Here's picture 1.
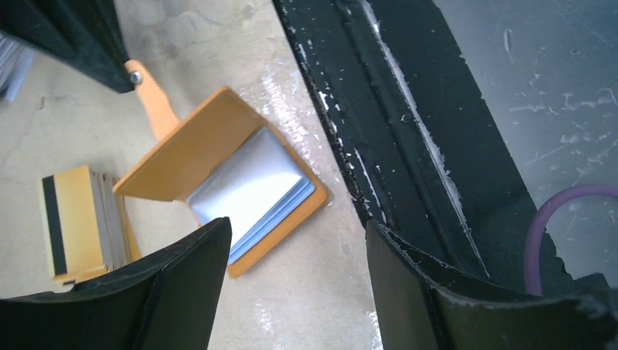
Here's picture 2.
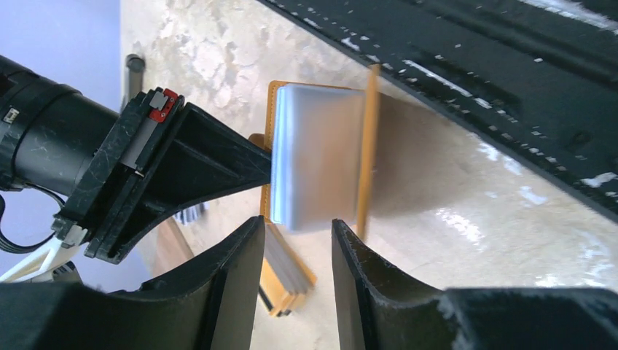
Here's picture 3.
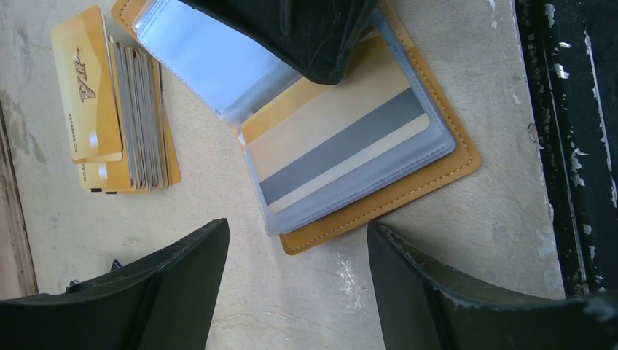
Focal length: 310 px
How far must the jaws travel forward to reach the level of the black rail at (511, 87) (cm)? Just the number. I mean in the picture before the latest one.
6.3
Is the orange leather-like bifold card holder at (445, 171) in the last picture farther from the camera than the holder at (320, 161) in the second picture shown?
no
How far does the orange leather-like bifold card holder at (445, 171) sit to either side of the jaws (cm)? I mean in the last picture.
right 6.3
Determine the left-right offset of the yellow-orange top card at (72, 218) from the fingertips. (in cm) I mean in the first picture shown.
left 19.5
